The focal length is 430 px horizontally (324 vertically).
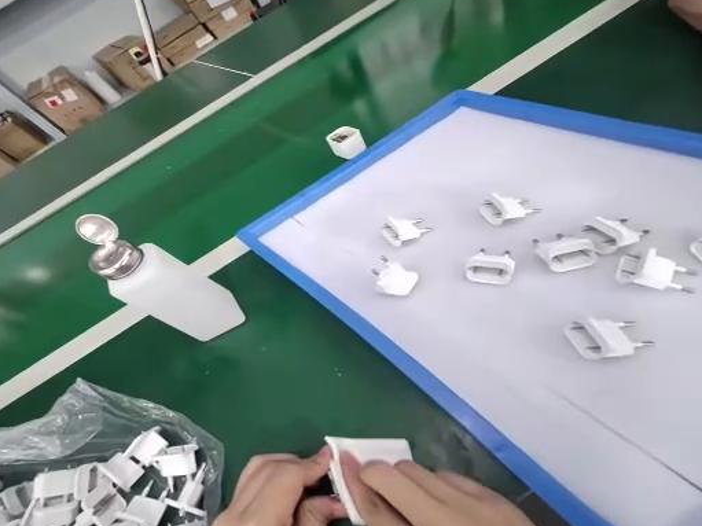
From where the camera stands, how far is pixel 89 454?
376 mm

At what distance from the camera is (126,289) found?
12.79 inches

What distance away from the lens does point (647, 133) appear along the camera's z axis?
0.45 meters

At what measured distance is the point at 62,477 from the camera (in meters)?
0.35

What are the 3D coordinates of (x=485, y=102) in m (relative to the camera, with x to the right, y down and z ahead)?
(0.151, -0.250, 0.528)

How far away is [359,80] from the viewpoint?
1.57 metres

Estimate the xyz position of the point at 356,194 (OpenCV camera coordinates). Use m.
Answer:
(0.002, -0.103, 0.490)

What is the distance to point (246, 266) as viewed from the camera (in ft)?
1.59

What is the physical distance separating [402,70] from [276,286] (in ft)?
4.96

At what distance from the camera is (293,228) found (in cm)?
48.0

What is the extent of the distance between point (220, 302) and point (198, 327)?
0.04 m

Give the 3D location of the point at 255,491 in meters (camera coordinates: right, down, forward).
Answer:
(-0.063, 0.187, 0.280)

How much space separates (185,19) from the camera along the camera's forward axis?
2619mm

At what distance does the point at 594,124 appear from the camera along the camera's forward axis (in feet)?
1.54
